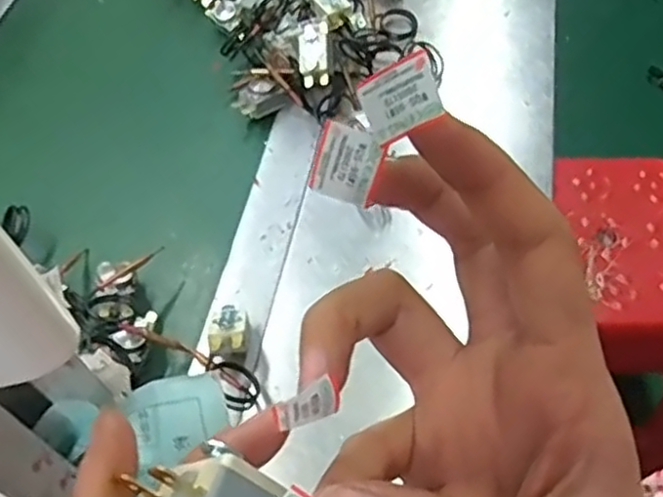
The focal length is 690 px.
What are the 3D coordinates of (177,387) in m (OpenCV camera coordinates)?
(-0.048, 0.044, 0.224)

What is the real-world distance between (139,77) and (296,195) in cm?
35.4

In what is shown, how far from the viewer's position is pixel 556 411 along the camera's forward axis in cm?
15.4

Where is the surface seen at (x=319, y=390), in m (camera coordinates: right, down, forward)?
(-0.002, 0.033, 0.159)

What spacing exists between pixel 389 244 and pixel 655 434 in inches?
26.43

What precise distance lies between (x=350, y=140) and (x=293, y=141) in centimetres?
48.6

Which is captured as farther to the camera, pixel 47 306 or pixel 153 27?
pixel 153 27

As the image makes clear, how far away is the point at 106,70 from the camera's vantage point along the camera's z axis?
0.838 m

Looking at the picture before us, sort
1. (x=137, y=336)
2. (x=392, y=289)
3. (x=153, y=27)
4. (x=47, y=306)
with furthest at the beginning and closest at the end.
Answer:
1. (x=153, y=27)
2. (x=137, y=336)
3. (x=392, y=289)
4. (x=47, y=306)

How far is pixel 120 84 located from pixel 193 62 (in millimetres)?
89

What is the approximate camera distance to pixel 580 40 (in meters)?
1.820

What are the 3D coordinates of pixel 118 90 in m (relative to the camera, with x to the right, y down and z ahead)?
(-0.250, -0.189, 0.850)

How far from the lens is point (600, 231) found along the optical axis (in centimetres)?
85.9

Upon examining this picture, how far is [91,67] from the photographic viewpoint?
2.729 ft

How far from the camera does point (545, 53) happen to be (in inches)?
26.88

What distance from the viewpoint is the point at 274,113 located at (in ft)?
2.177

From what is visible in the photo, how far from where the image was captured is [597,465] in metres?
0.150

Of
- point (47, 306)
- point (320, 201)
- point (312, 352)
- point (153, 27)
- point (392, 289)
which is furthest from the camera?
point (153, 27)

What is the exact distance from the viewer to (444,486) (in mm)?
191

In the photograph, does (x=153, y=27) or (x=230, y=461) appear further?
(x=153, y=27)

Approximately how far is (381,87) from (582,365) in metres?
0.079

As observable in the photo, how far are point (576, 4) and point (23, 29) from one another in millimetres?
1469

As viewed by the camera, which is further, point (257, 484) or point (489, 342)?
point (489, 342)
